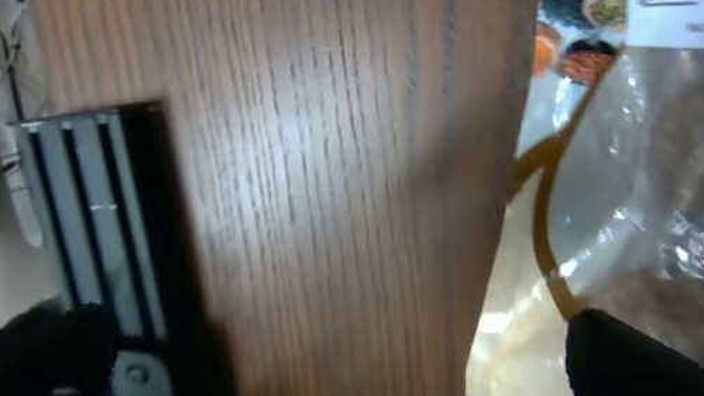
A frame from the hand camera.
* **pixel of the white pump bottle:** No white pump bottle in this image
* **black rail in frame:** Yes
